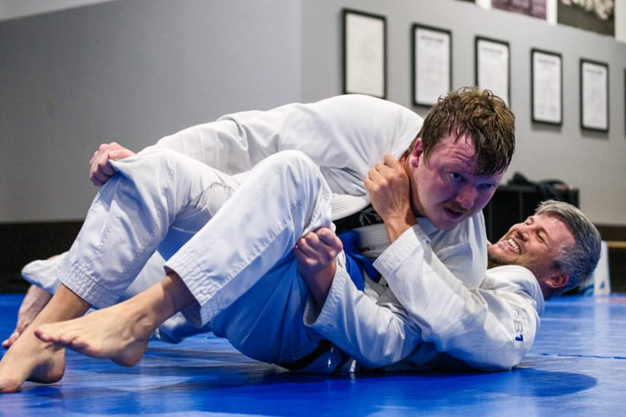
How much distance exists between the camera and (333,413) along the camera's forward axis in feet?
5.35

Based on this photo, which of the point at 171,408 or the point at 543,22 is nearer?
the point at 171,408

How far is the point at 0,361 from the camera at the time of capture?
2061 mm

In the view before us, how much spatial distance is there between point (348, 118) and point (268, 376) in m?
0.68

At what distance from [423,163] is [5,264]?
263 inches

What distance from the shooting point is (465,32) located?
7.68 metres

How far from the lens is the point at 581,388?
6.57ft

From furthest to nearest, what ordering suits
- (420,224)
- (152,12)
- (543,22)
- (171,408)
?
(543,22), (152,12), (420,224), (171,408)

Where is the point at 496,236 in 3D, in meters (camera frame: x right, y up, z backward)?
(1.49, -0.22, -7.54)

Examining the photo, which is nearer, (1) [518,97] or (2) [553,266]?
(2) [553,266]

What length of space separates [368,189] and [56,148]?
6192 mm

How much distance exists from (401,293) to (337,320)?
0.60ft

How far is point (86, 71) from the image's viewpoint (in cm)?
766

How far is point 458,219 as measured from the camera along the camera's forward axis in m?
2.14

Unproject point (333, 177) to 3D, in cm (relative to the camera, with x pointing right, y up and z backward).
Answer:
(5, 8, -237)

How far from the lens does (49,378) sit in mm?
1901

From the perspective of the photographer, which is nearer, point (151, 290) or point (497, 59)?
point (151, 290)

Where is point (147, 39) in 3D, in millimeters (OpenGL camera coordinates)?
(-1275, 1302, -7168)

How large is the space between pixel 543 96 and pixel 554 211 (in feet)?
20.0

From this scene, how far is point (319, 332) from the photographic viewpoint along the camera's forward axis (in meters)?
2.08

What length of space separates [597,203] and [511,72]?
1.79 m

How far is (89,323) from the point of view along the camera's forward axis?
5.59 ft

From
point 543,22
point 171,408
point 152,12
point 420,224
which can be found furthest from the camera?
point 543,22
